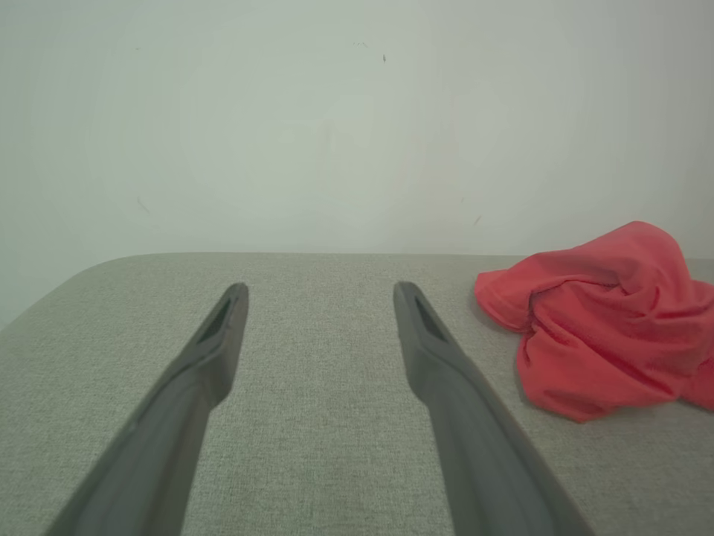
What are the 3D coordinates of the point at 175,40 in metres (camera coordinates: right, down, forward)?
(-0.268, -0.338, 0.512)

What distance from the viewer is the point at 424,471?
0.691 ft

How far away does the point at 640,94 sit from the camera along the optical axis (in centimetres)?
60.6

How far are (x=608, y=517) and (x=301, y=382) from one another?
0.196m

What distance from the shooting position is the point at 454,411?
76 mm

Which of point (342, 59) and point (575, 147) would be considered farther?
point (575, 147)

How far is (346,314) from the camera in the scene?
33.9 cm

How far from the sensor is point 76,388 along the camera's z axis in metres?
0.243

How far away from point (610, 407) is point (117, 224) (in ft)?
2.351

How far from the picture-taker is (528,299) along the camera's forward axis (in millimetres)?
309

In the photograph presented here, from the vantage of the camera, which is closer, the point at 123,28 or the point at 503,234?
the point at 123,28

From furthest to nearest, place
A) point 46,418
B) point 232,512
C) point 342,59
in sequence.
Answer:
point 342,59
point 46,418
point 232,512

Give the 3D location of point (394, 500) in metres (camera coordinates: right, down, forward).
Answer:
(0.021, 0.129, 0.195)

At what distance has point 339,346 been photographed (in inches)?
11.71

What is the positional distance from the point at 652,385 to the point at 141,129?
69.0 centimetres

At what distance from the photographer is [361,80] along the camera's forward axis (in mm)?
558

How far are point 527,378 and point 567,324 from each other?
0.055m

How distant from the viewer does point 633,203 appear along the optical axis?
678 mm

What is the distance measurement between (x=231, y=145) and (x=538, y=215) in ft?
1.769

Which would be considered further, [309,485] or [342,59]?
[342,59]

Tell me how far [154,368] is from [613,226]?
76.8 centimetres

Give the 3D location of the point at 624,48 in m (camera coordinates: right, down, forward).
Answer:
(0.399, -0.329, 0.576)

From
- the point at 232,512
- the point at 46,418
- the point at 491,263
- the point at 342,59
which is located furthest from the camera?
the point at 342,59
